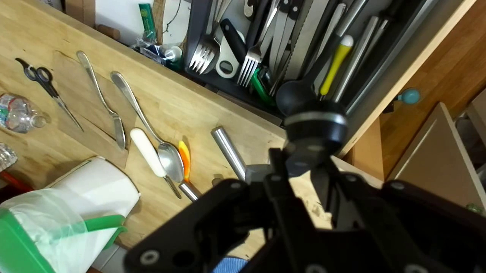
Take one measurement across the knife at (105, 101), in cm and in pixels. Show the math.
True span ≈ 17.7 cm
Endpoints: (82, 52), (125, 144)
Span in pixels = √((125 - 82)² + (144 - 52)²) = 102 px
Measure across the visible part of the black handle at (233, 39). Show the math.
True span ≈ 8.2 cm
Endpoints: (223, 20), (244, 58)
Span in pixels = √((244 - 223)² + (58 - 20)²) = 43 px
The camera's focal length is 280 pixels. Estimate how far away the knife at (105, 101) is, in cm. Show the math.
Distance from the camera = focal length × true span / span in pixels = 280 × 17.7 / 102 = 48.6 cm
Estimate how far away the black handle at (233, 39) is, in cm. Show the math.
Distance from the camera = focal length × true span / span in pixels = 280 × 8.2 / 43 = 53.4 cm
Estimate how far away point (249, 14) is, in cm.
50.4
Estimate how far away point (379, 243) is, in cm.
8.0
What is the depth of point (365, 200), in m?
0.103
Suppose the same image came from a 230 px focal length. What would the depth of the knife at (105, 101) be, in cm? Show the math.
Distance from the camera = focal length × true span / span in pixels = 230 × 17.7 / 102 = 39.9 cm
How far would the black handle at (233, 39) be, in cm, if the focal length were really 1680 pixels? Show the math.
Distance from the camera = focal length × true span / span in pixels = 1680 × 8.2 / 43 = 320.4 cm
